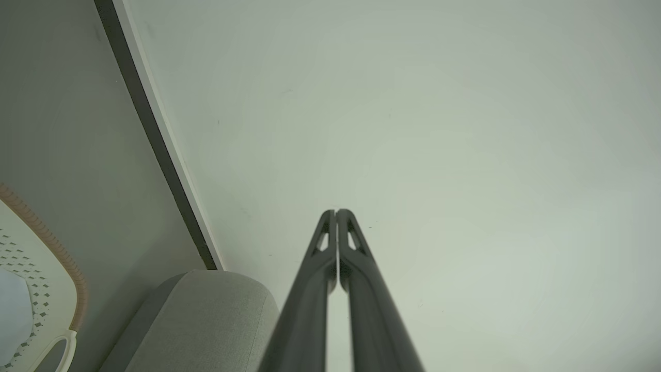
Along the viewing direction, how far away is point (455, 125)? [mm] about 614 mm
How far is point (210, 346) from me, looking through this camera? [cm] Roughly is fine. about 50 cm
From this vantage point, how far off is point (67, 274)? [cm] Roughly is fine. about 33 cm
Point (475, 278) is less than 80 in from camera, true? yes
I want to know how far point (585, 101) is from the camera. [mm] about 566 mm
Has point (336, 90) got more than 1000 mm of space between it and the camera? no
